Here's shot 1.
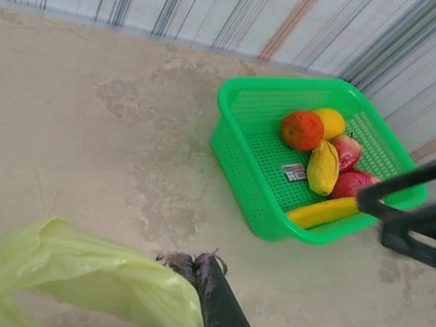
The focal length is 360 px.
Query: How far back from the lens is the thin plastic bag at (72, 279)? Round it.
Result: 8 centimetres
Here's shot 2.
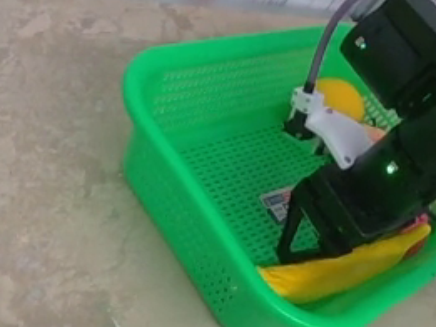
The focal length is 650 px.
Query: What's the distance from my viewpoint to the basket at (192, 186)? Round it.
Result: 46 centimetres
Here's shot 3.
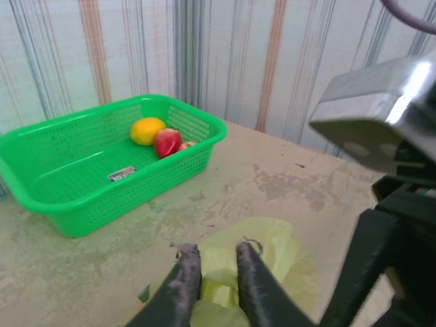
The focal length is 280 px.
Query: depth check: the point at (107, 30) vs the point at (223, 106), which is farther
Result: The point at (223, 106)
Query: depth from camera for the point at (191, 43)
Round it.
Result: 80 centimetres
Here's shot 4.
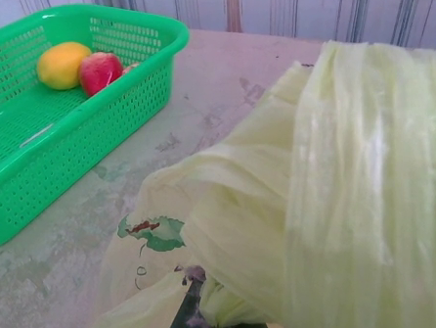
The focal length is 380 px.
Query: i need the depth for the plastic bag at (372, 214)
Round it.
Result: 7 centimetres
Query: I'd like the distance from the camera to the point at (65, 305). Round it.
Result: 31 centimetres
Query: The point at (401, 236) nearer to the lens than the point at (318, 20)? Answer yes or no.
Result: Yes
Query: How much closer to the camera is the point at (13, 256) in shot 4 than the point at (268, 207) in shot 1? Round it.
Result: 10 centimetres
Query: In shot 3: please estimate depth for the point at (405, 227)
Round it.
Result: 12 centimetres
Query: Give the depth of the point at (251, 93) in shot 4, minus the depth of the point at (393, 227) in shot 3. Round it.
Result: 41 centimetres
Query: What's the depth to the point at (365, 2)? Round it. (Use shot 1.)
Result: 78 centimetres
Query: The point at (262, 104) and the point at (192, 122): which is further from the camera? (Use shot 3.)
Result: The point at (262, 104)
